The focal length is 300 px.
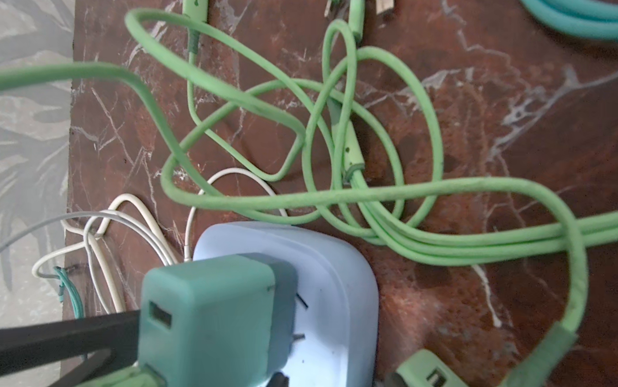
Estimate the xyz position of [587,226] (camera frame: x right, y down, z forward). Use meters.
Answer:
(0.079, 0.009, 0.078)

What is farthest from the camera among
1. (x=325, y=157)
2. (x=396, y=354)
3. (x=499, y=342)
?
(x=325, y=157)

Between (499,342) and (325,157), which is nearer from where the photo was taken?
(499,342)

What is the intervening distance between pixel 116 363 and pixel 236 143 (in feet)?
0.410

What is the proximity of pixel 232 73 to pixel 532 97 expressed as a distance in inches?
6.51

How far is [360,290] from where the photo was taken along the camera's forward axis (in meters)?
0.112

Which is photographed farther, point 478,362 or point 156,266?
point 156,266

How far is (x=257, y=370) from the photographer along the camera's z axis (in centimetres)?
10.1

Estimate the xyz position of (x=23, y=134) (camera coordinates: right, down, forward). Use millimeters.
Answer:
(-398, -75, 460)

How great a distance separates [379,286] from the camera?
127 mm

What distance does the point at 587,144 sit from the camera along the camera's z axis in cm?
8.4

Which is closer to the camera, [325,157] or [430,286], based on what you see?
[430,286]

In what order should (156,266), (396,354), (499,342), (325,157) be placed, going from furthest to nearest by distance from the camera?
(156,266) > (325,157) > (396,354) > (499,342)

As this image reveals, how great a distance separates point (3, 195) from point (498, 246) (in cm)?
61.0

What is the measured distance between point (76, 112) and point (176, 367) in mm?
434

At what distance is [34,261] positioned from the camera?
1.613ft

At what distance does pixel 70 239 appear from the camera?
43.1 centimetres

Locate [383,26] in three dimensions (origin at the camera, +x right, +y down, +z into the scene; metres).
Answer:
(0.033, -0.066, 0.130)

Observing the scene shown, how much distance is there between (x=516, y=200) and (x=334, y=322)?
74mm

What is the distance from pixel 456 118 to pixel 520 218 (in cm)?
4.0

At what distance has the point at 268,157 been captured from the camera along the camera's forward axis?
0.176 metres

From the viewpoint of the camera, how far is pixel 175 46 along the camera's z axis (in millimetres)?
248

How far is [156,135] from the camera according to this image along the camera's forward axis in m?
0.267
